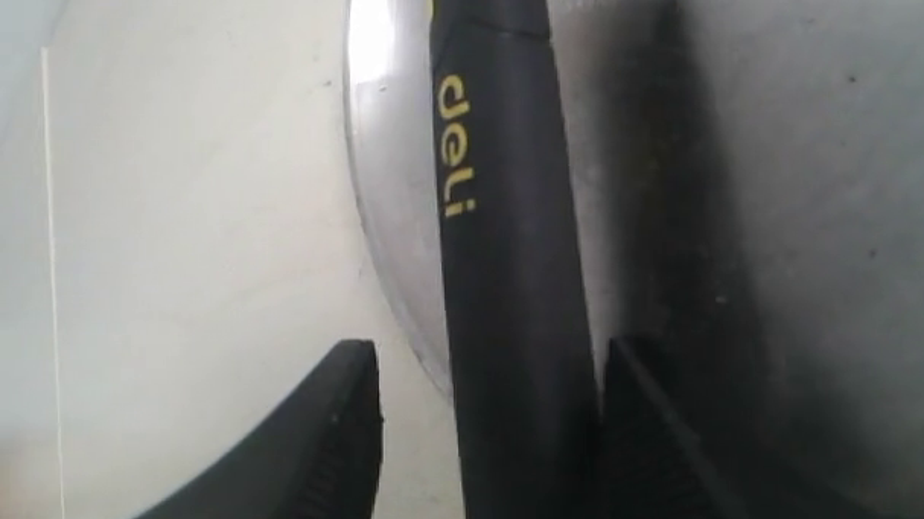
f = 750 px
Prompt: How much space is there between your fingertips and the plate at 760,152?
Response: 0.06 m.

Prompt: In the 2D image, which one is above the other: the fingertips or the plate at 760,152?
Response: The plate at 760,152.

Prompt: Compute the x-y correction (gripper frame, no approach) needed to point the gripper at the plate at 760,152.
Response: 0.05 m right / 0.03 m up.

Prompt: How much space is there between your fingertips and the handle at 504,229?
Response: 0.03 m.

